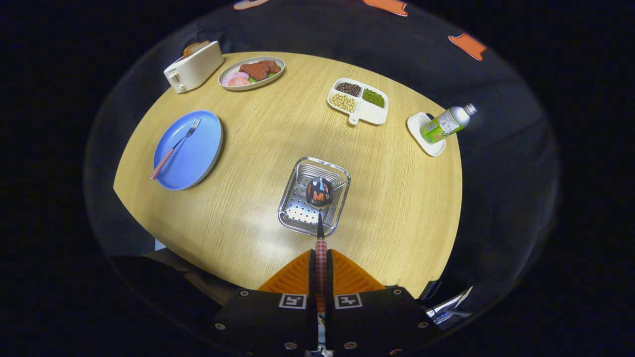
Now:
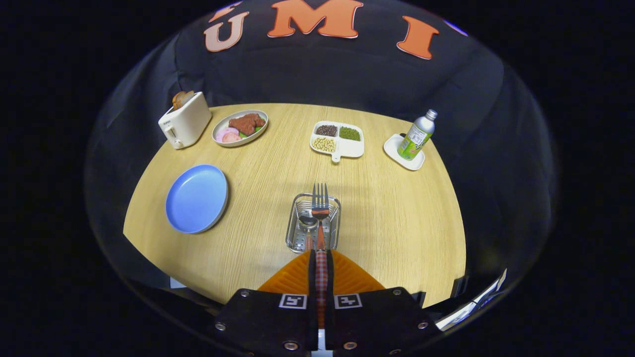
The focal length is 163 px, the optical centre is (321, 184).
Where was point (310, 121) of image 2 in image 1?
[332, 75]
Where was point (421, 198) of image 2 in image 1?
[430, 187]
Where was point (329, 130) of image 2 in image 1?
[352, 89]
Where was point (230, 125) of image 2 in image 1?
[241, 69]
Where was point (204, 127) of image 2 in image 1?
[212, 72]
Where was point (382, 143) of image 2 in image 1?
[406, 117]
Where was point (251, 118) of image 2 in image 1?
[266, 64]
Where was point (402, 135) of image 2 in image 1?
[428, 115]
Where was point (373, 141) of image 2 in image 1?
[398, 112]
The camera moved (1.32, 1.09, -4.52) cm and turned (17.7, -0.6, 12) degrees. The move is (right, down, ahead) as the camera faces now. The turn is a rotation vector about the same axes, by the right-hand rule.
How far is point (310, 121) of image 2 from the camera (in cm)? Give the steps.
In image 1: (332, 75)
Lens distortion: too large to triangulate
Depth ≈ 50.3 cm
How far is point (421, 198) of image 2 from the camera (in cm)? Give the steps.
In image 1: (430, 187)
Lens distortion: too large to triangulate
Depth ≈ 35.8 cm
